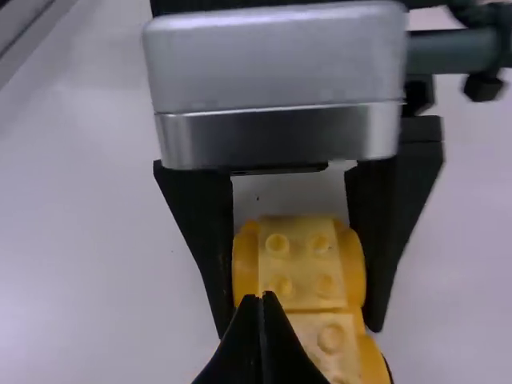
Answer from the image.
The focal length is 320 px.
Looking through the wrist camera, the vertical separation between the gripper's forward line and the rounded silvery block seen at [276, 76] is 2.6 in up.
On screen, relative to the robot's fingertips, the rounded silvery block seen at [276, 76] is higher.
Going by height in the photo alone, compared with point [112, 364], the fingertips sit higher.
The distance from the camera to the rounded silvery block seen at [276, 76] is 2.7 in.
